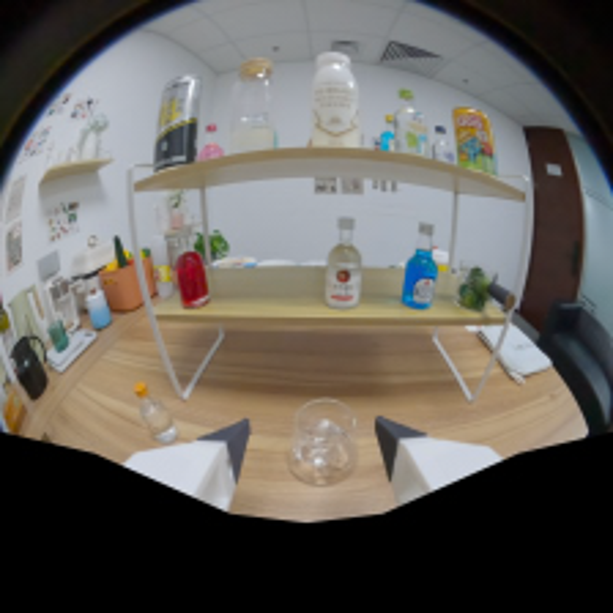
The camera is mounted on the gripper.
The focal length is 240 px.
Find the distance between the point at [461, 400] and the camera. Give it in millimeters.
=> 313 millimeters
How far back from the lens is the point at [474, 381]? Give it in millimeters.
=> 347 millimeters
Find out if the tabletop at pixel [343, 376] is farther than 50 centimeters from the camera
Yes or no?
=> no
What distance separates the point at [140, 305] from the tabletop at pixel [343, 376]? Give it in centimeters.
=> 70.0 centimeters
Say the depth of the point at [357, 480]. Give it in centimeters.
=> 22.1 centimeters
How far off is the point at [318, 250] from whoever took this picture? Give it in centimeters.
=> 205.4 centimeters
